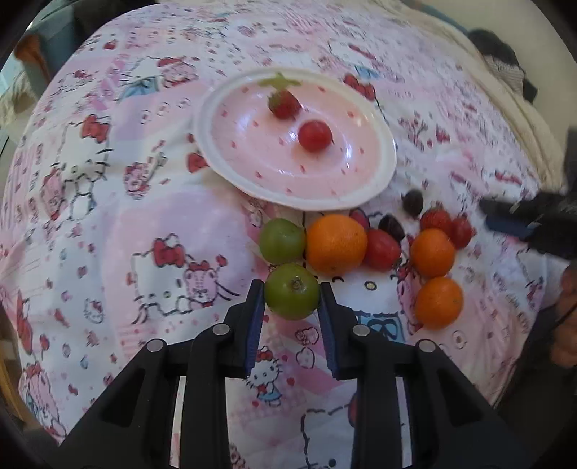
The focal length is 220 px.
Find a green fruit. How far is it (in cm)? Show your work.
Location: (292, 291)
Edge pixels: (271, 272), (312, 312)
Span in the image = sqrt((312 - 271)^2 + (312 - 272)^2) = 57 px
Actual span: about 2.9 cm
Distance = focal length * actual span / span in the image = 220 * 2.9 / 57 = 11.2 cm
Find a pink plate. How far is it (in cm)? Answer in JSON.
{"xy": [361, 188], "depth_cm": 18.3}
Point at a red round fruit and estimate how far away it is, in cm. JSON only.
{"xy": [315, 135], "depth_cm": 18.8}
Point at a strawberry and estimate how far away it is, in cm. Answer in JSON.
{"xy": [284, 104], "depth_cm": 19.8}
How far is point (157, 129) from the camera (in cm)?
17.3
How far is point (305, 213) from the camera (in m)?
0.171
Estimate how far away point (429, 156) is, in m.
0.235
